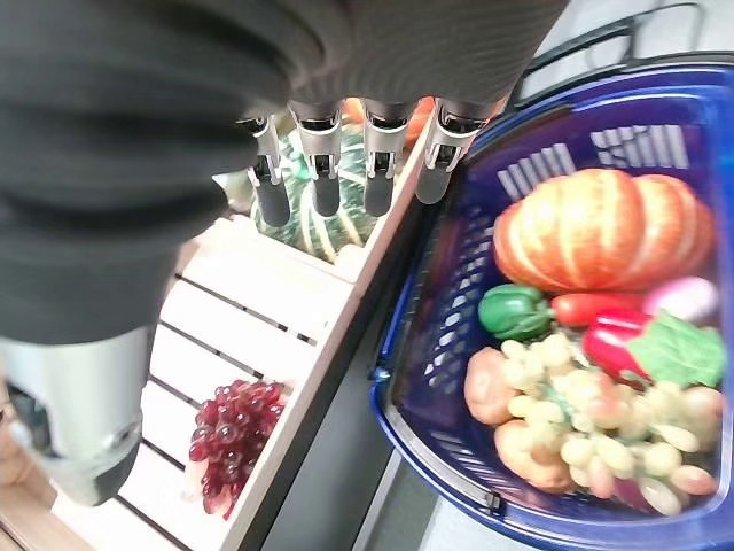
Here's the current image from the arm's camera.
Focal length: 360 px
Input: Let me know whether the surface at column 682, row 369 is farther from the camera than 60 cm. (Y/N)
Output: N.
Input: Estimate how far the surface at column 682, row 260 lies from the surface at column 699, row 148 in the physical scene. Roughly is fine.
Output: 12 cm.
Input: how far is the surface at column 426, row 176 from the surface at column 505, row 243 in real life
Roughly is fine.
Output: 38 cm.
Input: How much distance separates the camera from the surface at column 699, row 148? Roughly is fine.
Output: 39 cm.
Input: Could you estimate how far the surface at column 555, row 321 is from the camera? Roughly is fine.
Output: 48 cm.
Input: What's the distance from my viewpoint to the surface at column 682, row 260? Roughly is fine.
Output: 41 cm.
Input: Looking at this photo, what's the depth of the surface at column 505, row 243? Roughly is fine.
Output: 50 cm.
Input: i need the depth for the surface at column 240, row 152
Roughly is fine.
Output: 7 cm.
